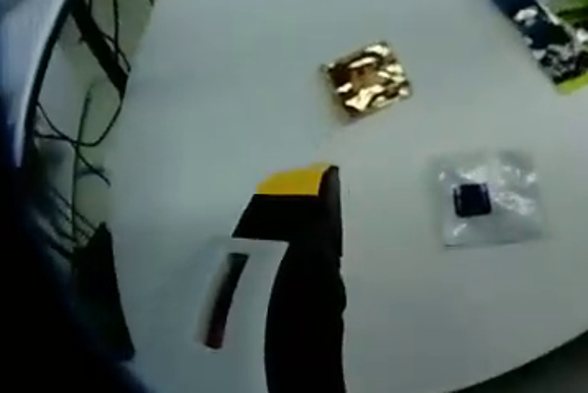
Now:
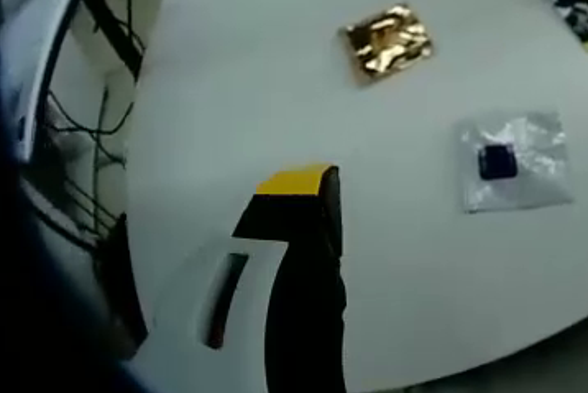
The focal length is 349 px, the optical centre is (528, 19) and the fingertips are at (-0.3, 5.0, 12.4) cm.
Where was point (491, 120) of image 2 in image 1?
[467, 159]
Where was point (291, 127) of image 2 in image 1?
[273, 160]
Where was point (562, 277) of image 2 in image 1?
[538, 308]
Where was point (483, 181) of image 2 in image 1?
[459, 218]
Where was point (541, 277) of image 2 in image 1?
[517, 308]
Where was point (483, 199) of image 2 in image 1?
[459, 235]
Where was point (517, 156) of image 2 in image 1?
[491, 194]
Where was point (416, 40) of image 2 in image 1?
[394, 79]
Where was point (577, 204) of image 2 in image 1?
[552, 239]
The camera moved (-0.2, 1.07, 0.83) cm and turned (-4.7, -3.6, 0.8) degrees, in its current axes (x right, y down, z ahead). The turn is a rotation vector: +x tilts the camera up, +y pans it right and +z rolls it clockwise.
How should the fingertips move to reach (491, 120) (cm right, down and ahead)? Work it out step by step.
Same point in image 1: (467, 159)
Lens distortion: small
Without the rotation = (467, 159) rotated by (4.7, 3.6, -0.8) degrees = (492, 126)
Disparity in y = 126 − 120 = 6 px, too small to triangulate
Depth ≈ 21.8 cm
Right of the camera ≈ -2.4 cm
Down from the camera ≈ 6.5 cm
From the fingertips = (right, down, depth) − fingertips = (-2.4, 6.5, 21.8) − (-0.3, 5.0, 12.4) = (-2.1, 1.5, 9.4) cm
Between the fingers? no
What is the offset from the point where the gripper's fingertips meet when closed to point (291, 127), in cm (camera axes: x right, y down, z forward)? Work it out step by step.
Same point in image 1: (273, 160)
Lens distortion: too large to triangulate
Depth ≈ 18.9 cm
Right of the camera ≈ -16.1 cm
Down from the camera ≈ 7.4 cm
From the fingertips = (right, down, depth) − fingertips = (-16.1, 7.4, 18.9) − (-0.3, 5.0, 12.4) = (-15.8, 2.4, 6.5) cm
Between the fingers? no
